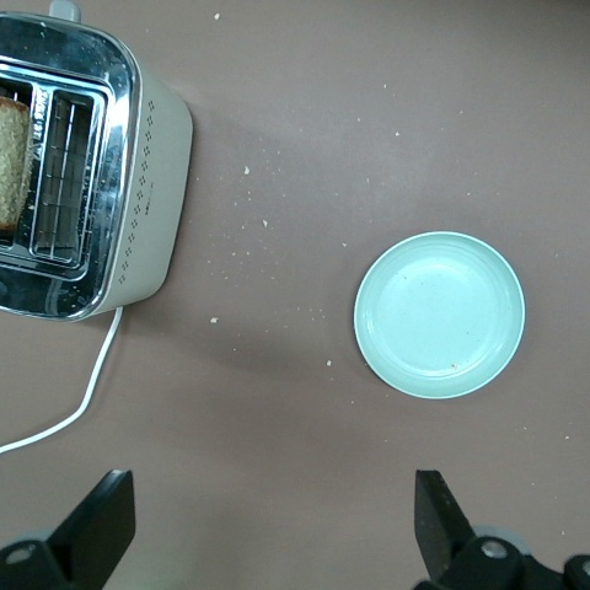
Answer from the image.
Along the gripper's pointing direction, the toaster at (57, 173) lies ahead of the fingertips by 0.26 m.
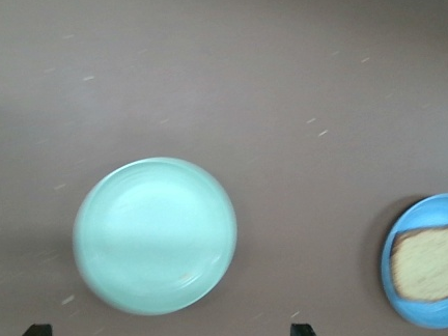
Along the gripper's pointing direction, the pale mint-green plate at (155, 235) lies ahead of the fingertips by 0.36 m.
